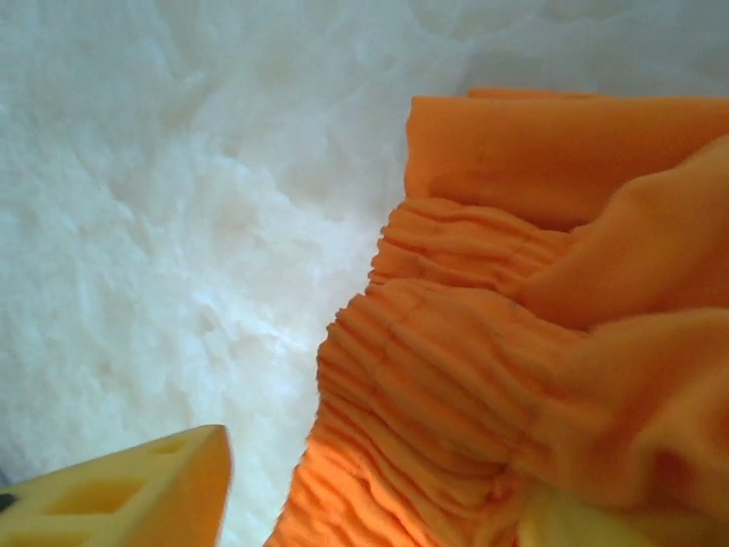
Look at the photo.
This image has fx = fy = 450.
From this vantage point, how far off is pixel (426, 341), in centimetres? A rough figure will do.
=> 8
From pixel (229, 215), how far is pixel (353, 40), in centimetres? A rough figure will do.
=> 9
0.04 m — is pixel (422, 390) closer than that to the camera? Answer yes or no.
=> No
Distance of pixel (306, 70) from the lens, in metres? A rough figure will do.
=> 0.16
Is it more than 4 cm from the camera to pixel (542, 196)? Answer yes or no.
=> Yes
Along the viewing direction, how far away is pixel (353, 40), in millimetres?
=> 143
